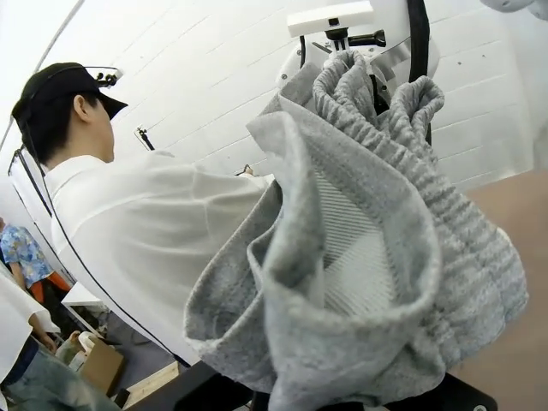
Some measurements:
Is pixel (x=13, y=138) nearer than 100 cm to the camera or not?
No
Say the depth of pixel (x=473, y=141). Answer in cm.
Pixel (x=473, y=141) sits about 151.9 cm away.
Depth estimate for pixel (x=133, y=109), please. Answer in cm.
195.3 cm.
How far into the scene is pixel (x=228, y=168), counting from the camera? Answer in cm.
Close to 205.8 cm.
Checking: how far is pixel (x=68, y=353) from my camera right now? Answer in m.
It's roughly 1.999 m from the lens.
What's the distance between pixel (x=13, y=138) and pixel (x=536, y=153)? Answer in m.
Close to 4.663 m.
